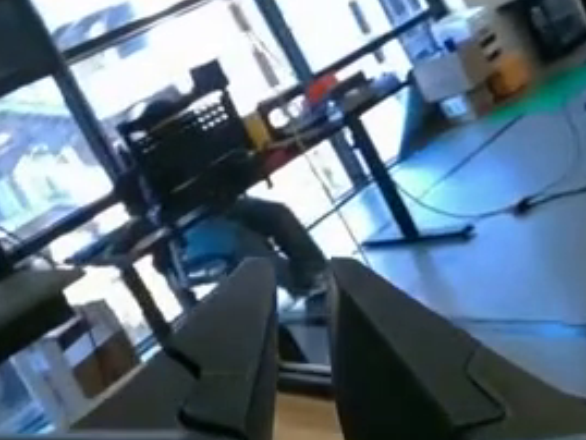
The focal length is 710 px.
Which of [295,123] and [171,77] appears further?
[171,77]

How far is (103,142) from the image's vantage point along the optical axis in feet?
12.96

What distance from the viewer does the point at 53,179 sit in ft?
12.38

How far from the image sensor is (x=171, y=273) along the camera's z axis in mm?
3771

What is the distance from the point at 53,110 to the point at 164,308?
1.32 meters

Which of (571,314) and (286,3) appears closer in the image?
(571,314)

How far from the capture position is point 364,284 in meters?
0.10

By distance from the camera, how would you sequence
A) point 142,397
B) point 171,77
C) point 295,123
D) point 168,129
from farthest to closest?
1. point 171,77
2. point 295,123
3. point 168,129
4. point 142,397

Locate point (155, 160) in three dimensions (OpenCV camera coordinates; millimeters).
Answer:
(-528, -230, 2668)

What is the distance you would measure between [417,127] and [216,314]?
495.6cm

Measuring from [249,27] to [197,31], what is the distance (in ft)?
1.21

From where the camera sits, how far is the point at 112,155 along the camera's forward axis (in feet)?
12.99

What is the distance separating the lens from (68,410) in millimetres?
3457

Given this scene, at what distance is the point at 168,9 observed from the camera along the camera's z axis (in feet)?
13.87

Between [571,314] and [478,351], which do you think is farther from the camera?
[571,314]

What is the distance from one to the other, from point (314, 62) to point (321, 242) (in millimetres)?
1341

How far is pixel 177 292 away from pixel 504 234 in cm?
168.2

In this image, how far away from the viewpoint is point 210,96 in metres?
2.79

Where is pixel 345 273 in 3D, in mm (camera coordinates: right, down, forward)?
(7, 7, 100)

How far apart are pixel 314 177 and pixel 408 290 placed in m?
1.17

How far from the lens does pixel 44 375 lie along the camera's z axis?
3405 millimetres

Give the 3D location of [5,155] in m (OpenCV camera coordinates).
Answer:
(-1.530, -0.340, 3.635)

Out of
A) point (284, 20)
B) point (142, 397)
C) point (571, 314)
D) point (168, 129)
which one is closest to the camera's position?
point (142, 397)
